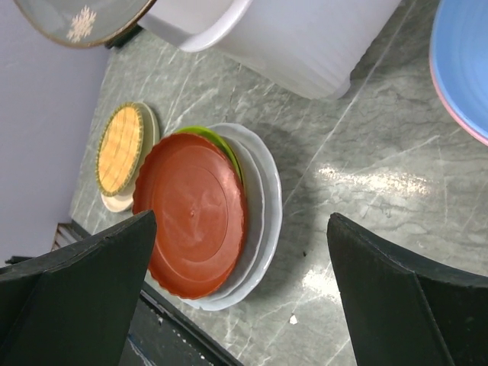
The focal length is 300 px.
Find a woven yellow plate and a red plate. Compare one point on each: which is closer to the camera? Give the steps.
Woven yellow plate: pixel (120, 141), depth ≈ 56.7 cm
Red plate: pixel (188, 182), depth ≈ 33.5 cm
Compare the depths: 33.5 < 56.7
Answer: red plate
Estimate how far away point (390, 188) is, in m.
0.25
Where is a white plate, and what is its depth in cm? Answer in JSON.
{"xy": [238, 133], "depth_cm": 32.7}
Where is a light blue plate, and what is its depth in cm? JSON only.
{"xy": [460, 32], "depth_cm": 21.9}
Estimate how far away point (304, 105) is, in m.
0.33
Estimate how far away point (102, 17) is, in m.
0.18
